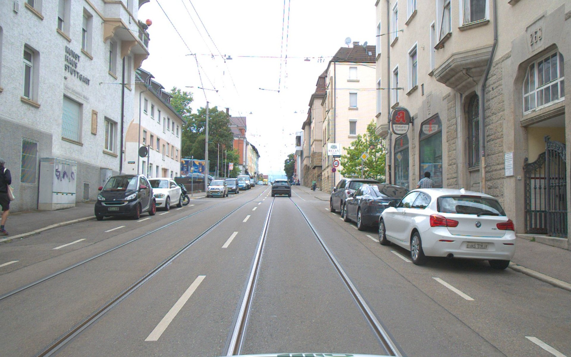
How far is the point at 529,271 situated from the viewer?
8751 mm

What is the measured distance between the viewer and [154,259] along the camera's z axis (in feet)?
28.8

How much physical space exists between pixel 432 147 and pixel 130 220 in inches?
489

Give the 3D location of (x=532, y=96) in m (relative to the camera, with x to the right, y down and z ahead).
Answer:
(6.31, -1.95, 12.49)

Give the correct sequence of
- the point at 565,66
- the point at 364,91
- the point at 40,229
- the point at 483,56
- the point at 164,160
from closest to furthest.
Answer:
the point at 565,66 < the point at 40,229 < the point at 483,56 < the point at 164,160 < the point at 364,91

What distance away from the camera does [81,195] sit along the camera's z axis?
21.2 metres

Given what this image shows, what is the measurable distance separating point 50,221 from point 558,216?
560 inches

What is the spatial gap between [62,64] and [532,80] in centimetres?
1705

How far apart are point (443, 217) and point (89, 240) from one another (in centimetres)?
803

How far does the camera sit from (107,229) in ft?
44.6

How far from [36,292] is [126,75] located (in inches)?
940

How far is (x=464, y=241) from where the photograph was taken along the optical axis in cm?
841

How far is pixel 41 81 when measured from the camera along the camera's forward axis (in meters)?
17.7

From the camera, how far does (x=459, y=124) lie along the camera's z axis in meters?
16.6

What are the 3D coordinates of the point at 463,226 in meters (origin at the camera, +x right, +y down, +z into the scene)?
(3.07, 0.86, 8.51)

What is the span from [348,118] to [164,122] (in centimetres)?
2140

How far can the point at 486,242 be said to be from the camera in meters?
8.43

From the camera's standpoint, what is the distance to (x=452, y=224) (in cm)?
847

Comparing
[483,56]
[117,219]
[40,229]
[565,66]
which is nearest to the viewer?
[565,66]

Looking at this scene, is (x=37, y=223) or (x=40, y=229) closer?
(x=40, y=229)

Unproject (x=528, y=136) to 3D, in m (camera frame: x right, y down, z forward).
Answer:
(6.25, -0.99, 12.60)

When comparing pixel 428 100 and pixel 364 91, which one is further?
pixel 364 91

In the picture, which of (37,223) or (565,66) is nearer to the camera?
(565,66)
